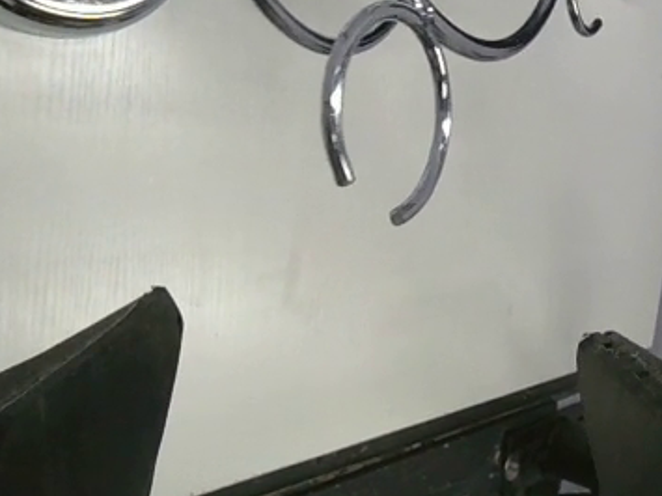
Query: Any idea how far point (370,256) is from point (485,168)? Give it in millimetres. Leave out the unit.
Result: 154
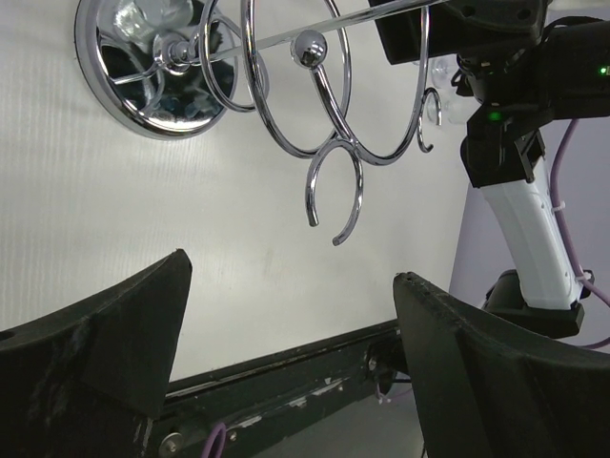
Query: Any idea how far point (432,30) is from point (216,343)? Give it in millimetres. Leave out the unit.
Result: 392
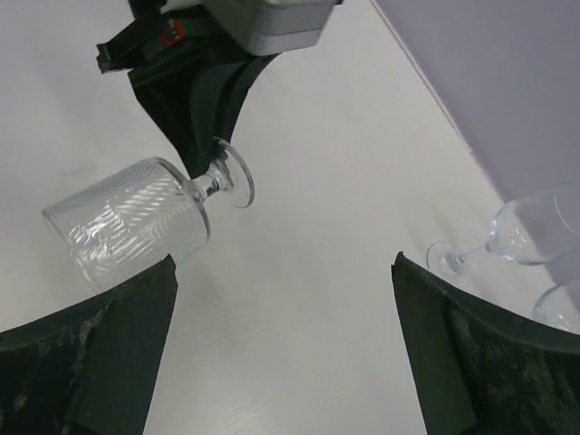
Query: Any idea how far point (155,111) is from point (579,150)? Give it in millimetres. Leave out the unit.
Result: 553
